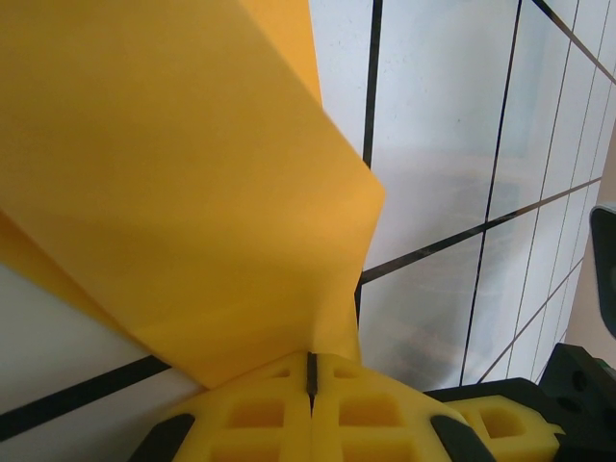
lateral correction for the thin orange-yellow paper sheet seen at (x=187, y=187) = left
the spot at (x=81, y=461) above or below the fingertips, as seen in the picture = below
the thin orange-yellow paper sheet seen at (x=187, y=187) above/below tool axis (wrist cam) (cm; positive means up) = 5.3
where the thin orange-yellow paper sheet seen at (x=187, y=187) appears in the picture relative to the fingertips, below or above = above
